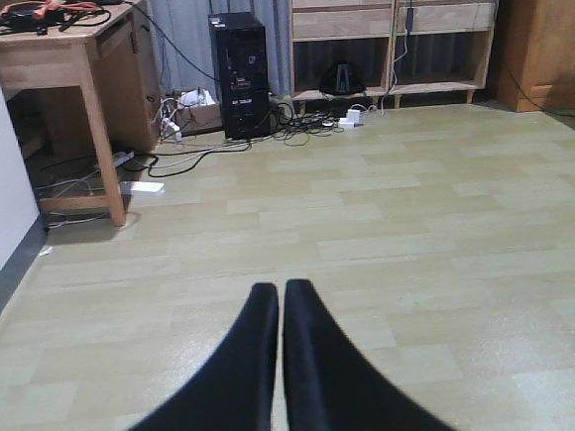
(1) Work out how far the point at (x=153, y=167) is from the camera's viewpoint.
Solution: 2289 mm.
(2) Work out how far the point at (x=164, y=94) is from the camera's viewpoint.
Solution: 2798 mm.
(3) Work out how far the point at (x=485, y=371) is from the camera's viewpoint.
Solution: 1096 mm.
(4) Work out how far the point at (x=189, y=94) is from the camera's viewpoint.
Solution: 2777 mm.
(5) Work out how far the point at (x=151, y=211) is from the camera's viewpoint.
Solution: 1937 mm.
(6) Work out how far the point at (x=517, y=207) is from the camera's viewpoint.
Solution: 1859 mm.
